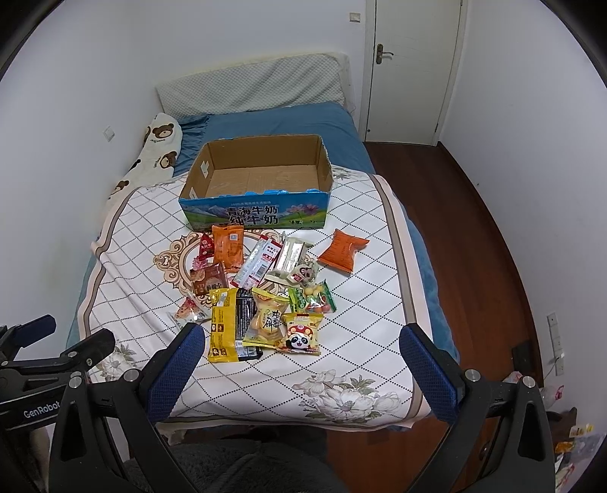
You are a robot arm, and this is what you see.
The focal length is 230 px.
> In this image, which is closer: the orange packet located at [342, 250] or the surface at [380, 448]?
orange packet located at [342, 250]
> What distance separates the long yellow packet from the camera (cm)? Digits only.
30.2
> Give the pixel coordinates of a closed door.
[410, 68]
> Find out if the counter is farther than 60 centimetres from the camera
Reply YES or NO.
Counter not visible
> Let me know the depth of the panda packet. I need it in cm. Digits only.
28.5
